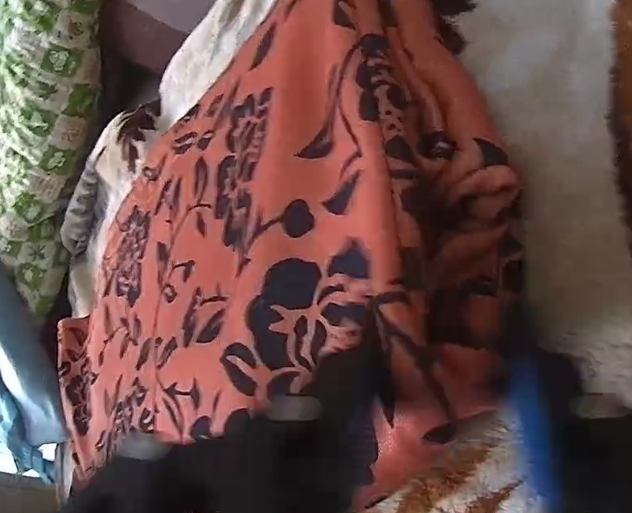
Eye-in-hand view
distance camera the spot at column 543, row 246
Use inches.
Estimated at 5.1 in.
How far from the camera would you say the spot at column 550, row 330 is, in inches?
Maybe 4.8 in.
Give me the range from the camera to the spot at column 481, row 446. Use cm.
13.2 cm from the camera.
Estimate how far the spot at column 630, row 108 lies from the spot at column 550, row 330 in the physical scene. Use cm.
Just about 6.4 cm.
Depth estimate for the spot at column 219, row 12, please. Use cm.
Estimated at 40.4 cm.
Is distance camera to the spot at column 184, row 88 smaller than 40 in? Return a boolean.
True
